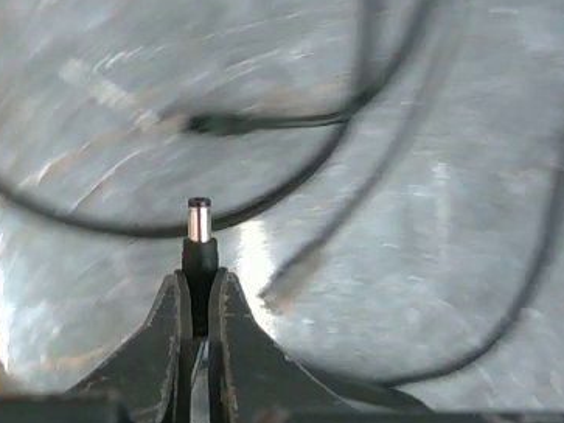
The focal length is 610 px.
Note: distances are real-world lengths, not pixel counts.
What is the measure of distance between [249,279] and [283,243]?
0.027 metres

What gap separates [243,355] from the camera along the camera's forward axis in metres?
0.092

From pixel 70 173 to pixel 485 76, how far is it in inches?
9.77

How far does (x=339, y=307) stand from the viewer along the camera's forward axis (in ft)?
1.161

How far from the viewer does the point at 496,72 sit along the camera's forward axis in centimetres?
38.0

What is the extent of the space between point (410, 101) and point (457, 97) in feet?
0.101

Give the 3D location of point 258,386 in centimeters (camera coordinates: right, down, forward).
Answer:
(-0.3, 2.3, 8.0)

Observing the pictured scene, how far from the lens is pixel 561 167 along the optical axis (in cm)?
39.8

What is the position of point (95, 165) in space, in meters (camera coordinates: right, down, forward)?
(-0.097, -0.024, 0.308)

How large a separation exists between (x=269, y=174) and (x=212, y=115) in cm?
4.5

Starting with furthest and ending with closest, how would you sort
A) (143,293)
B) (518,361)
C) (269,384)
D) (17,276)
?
1. (518,361)
2. (143,293)
3. (17,276)
4. (269,384)

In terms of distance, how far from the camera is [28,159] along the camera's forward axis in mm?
297

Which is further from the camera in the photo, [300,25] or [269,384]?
[300,25]

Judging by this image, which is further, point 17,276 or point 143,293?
point 143,293

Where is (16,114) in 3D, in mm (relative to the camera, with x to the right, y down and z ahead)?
(-134, -49, 294)

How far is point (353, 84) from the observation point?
1.152 ft

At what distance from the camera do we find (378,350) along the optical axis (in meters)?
0.363

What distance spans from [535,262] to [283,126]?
183 millimetres

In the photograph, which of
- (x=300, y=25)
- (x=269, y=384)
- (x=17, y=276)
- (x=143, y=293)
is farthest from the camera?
(x=300, y=25)

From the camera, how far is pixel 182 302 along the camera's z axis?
4.69 inches

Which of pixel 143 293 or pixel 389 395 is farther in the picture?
pixel 389 395

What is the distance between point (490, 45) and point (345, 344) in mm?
197

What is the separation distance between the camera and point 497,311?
1.270 ft
